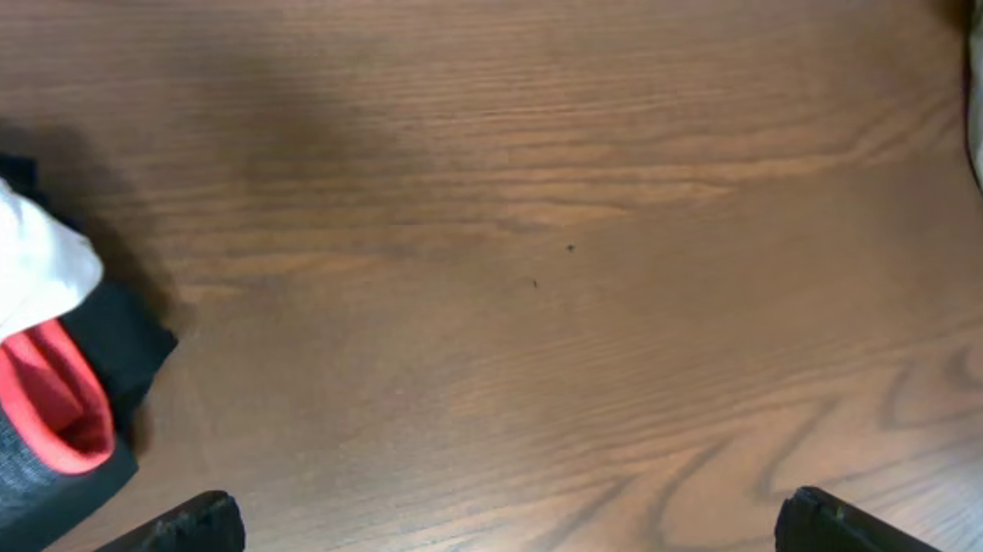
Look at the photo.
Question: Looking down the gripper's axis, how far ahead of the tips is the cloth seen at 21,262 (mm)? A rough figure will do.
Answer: about 129 mm

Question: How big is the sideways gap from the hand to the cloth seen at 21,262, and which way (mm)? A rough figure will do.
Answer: 185 mm left

